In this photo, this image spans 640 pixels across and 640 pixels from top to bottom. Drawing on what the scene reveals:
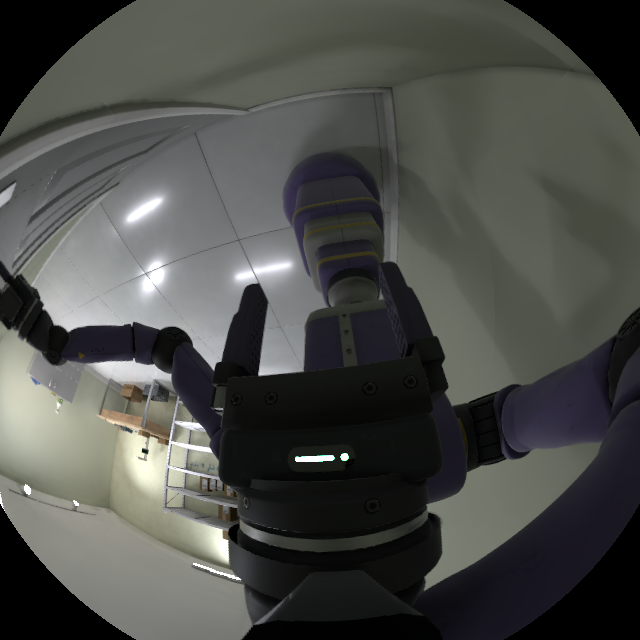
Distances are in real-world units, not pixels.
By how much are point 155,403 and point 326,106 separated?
4568 mm

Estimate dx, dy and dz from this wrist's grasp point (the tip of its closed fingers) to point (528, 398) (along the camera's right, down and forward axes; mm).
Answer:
(202, 98, 9)

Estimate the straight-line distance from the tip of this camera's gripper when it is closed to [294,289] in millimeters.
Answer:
1342

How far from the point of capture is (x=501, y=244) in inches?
12.90

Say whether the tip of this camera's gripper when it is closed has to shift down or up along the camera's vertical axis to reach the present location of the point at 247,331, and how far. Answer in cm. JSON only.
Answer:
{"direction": "down", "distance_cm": 2.8}

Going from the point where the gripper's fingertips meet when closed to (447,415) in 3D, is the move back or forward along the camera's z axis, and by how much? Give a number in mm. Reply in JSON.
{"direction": "forward", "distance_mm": 72}

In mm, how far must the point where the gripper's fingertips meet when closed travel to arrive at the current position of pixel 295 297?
1393

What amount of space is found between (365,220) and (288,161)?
2.028 feet

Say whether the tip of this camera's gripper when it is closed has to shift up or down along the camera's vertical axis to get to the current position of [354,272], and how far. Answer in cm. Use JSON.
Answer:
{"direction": "up", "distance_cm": 7.7}

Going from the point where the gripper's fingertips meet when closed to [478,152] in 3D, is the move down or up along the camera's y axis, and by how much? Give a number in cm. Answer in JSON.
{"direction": "up", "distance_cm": 33.2}

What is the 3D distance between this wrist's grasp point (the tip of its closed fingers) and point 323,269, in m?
0.351

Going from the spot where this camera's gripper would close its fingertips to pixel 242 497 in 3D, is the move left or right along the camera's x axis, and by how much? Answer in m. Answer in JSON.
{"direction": "left", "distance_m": 0.021}

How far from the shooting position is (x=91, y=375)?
8.052 ft

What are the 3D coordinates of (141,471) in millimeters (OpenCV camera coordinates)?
(-2987, 2536, 2236)

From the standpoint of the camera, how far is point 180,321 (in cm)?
163.8

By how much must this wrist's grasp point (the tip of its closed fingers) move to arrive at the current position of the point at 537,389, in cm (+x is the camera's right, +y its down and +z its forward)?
(20.4, 8.7, 0.1)

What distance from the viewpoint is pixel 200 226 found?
1034 mm

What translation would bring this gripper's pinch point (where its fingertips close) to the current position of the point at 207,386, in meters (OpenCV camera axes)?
(-0.160, 0.116, 0.150)

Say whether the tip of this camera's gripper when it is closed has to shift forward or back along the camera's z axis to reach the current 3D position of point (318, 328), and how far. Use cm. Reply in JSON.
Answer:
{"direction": "forward", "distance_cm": 22.2}

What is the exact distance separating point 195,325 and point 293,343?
876 millimetres
